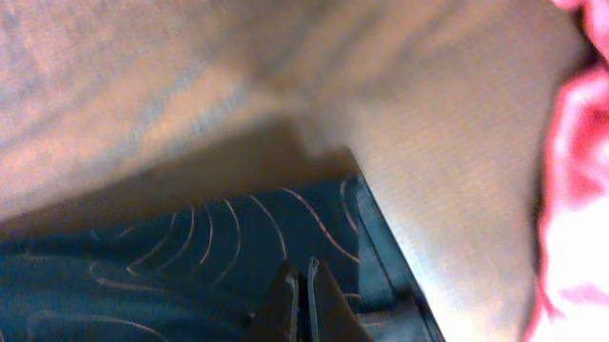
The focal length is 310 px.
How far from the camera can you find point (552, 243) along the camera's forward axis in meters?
0.17

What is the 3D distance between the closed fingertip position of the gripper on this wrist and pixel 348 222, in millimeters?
88

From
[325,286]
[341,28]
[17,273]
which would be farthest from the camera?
[17,273]

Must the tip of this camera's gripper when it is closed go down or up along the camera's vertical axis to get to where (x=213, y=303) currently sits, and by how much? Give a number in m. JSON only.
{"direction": "down", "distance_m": 0.047}

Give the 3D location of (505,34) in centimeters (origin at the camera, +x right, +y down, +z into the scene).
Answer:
(10.4, -6.9, 15.6)

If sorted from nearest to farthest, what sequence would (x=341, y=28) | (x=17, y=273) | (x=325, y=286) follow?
(x=325, y=286) < (x=341, y=28) < (x=17, y=273)

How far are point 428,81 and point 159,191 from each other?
0.16 metres

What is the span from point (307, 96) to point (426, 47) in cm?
6.6

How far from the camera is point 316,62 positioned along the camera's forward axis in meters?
0.16

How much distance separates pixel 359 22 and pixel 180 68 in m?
0.09

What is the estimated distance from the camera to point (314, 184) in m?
0.17

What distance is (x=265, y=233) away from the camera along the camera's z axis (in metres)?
0.18

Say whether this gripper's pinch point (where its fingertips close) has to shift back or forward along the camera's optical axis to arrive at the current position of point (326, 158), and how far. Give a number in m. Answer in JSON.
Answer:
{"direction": "forward", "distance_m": 0.076}

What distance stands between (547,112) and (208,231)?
7.83 inches

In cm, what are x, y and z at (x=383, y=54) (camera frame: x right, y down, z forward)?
(4.2, -5.9, 15.9)

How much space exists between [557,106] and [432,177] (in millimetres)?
74

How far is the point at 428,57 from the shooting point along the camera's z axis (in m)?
0.16

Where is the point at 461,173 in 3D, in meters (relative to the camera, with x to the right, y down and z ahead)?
(0.090, 0.002, 0.174)

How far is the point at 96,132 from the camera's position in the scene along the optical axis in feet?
0.55

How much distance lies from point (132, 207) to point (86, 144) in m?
0.04

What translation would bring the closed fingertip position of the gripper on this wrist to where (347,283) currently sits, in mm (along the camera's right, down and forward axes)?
(28, 34, 90)

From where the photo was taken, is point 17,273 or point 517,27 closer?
point 517,27

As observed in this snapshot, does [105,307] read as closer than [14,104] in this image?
No

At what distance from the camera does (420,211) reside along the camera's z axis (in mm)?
179

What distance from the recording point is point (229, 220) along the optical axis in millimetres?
177

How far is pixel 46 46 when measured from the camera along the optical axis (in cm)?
15.6

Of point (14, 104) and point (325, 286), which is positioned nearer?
point (325, 286)
